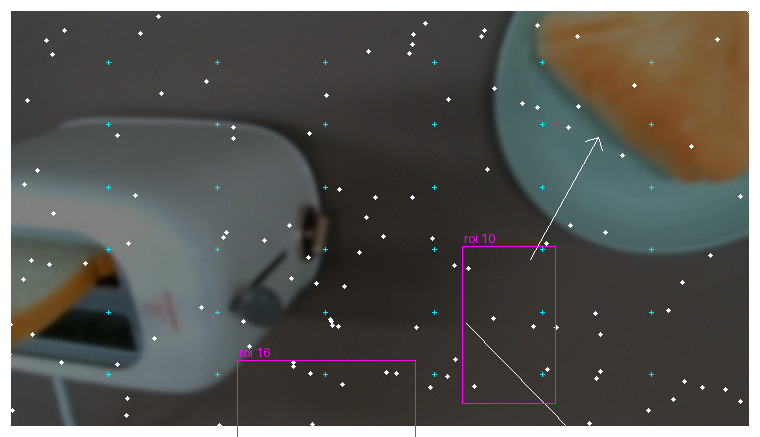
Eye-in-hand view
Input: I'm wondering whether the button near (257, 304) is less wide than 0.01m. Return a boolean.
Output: false
